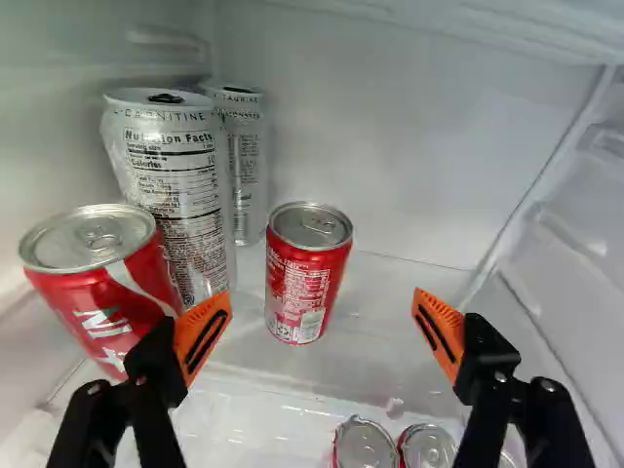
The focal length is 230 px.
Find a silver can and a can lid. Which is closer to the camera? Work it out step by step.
Silver can: at (163, 136), depth ≈ 11.9 cm
Can lid: at (310, 226), depth ≈ 14.7 cm
Depths: 11.9 < 14.7
Answer: silver can
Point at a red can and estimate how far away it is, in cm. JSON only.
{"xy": [96, 263], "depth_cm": 10.4}
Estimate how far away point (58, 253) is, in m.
0.104
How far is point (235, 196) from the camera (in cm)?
23.4
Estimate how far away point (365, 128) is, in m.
0.241
